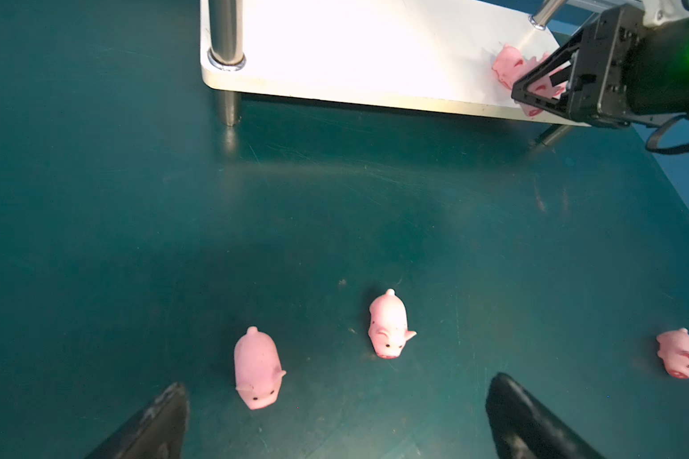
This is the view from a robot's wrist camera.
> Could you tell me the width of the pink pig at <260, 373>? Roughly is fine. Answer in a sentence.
My estimate is 0.03 m.
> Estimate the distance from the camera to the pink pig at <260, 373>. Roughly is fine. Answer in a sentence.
Its depth is about 0.20 m.
